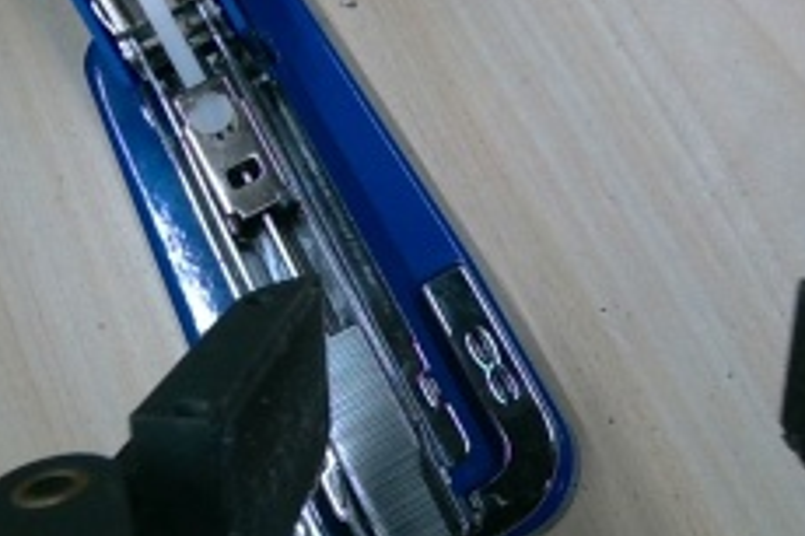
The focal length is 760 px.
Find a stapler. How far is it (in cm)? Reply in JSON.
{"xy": [278, 190], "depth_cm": 13.5}
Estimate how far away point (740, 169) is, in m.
0.16
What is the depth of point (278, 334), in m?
0.08
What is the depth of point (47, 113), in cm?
16.9
